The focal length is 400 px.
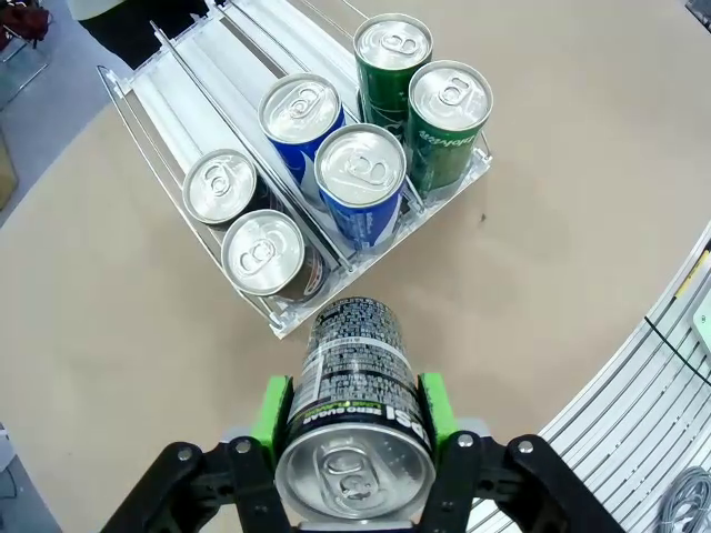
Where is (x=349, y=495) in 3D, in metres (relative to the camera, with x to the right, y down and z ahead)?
(-0.002, 0.069, 0.109)

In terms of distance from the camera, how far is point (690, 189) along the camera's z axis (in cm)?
34.1

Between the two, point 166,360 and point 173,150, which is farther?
point 173,150

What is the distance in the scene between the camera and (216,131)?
37.9 cm

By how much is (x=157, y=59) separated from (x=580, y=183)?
50.3 centimetres

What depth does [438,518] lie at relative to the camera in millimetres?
76

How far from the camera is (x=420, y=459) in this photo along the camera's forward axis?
0.105 metres

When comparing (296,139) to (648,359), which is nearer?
(296,139)

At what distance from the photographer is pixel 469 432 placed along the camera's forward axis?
106 millimetres

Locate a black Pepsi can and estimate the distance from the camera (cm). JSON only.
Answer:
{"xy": [353, 383], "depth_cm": 12.1}

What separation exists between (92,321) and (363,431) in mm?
392

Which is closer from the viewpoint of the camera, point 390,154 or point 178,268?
point 390,154

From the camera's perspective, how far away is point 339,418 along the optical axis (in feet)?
0.347

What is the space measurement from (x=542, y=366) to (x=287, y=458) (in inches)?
11.59

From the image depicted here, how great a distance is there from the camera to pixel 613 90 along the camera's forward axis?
0.363 meters

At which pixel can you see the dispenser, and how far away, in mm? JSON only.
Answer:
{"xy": [222, 56], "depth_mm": 396}

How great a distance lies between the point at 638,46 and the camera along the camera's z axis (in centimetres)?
37.0

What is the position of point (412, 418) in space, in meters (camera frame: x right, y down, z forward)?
(0.017, 0.044, 0.114)

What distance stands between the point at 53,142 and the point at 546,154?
6.515ft
